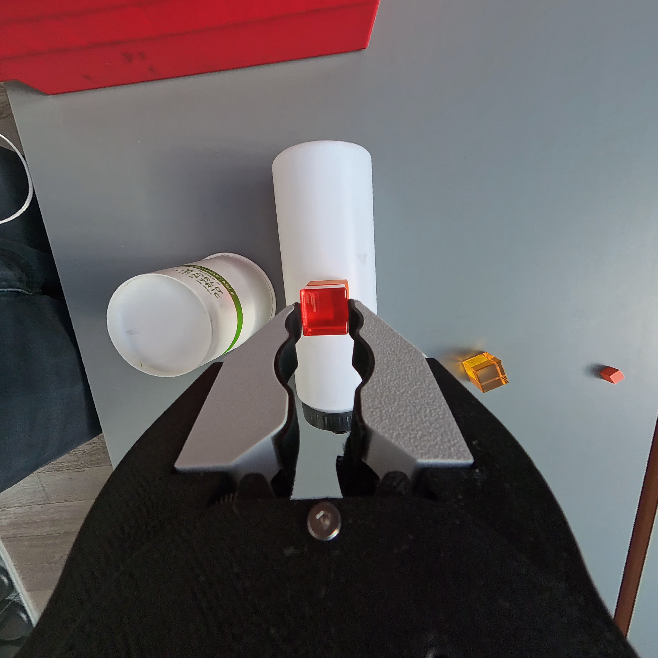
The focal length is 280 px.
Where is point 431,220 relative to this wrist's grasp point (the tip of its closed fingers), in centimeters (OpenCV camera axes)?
(9.3, -8.3, 9.1)

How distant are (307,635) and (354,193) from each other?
19.3cm

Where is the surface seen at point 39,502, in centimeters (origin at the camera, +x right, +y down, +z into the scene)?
(-131.1, 78.6, 125.1)

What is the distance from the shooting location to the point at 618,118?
221 millimetres

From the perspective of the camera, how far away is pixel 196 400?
0.080m

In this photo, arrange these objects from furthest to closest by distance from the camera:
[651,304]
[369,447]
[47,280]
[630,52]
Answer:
1. [47,280]
2. [651,304]
3. [630,52]
4. [369,447]

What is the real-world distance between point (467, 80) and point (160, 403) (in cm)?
40.6

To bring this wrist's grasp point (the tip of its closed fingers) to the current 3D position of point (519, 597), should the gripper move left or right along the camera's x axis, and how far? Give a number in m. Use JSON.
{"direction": "right", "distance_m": 0.030}

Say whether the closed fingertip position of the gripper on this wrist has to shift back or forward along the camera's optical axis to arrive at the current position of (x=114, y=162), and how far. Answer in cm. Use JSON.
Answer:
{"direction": "forward", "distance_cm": 8.8}

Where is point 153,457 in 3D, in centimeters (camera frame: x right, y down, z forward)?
(-4.1, 3.0, 6.5)

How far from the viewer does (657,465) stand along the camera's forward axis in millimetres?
292

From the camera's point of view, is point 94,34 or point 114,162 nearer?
point 94,34

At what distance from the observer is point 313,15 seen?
175 mm

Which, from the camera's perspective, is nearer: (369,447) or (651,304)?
(369,447)

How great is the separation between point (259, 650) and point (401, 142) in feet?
0.941

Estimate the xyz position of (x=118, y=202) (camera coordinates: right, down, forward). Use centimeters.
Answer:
(-18.9, -11.4, 24.8)

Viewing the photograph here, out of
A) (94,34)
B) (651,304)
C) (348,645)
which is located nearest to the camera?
(348,645)

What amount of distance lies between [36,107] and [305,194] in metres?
0.258

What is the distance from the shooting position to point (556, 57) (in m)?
0.214

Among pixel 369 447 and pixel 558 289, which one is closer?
pixel 369 447

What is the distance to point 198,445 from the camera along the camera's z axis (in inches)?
2.65

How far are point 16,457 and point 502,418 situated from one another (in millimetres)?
467

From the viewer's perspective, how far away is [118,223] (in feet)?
0.828

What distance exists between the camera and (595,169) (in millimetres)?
230

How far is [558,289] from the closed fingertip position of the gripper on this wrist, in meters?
0.236

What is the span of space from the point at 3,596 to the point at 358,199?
247.1cm

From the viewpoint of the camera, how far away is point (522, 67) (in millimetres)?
216
